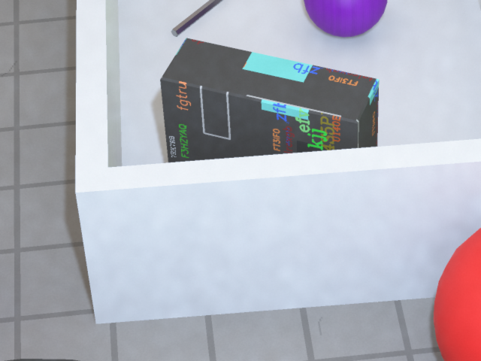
The point at 197,69 — depth? Say it as you would aloud. Answer: sixty-six centimetres
Tell me: the point at 407,109 or the point at 349,252, which is nearer the camera? Answer: the point at 349,252
Give me the direct distance from the point at 197,69 to the point at 349,252. Say it as you would aloud. Answer: ten centimetres
What depth would a depth sensor at the camera report for the point at 419,339? Say it as you would aloud. Answer: sixty-six centimetres
